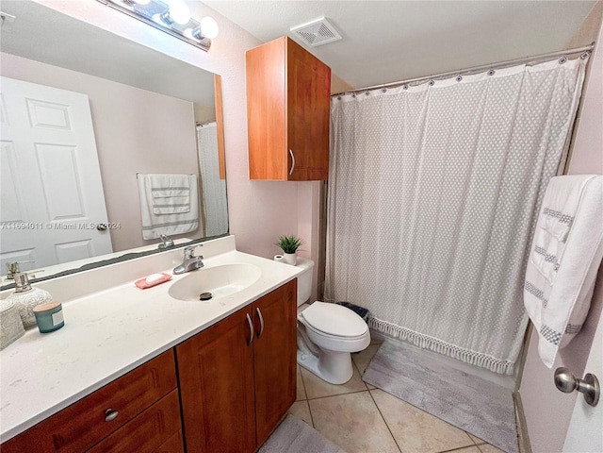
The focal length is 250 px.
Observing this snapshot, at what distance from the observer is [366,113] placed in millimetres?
1812

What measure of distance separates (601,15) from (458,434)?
212cm

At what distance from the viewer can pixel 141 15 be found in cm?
106

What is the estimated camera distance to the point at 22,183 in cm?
83

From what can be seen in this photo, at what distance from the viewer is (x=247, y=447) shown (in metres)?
1.10

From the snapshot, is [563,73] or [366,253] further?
[366,253]

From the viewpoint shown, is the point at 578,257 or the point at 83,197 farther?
the point at 83,197

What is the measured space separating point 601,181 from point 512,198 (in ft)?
2.50

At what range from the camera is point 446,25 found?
140 cm

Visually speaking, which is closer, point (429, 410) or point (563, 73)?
point (563, 73)

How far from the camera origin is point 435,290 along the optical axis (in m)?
1.76

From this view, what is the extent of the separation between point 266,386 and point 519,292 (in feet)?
5.03

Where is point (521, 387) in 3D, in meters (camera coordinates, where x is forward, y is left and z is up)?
(1.52, -1.33, -0.97)

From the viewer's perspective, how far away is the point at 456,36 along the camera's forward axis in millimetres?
1504

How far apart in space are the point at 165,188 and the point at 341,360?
1.49 metres

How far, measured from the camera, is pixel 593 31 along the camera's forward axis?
1.20 m

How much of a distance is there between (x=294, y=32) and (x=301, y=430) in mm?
2252

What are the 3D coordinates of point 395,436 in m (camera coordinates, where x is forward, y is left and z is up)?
(1.35, -0.51, -1.13)

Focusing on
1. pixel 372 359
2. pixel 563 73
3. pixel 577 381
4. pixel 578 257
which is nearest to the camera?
pixel 577 381

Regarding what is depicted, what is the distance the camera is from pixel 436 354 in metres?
1.86

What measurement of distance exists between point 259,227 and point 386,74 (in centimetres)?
165

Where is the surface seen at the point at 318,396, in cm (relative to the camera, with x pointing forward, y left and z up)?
(159, -11, -108)

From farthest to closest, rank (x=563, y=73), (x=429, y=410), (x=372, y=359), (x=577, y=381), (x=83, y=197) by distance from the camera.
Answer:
(x=372, y=359), (x=429, y=410), (x=563, y=73), (x=83, y=197), (x=577, y=381)
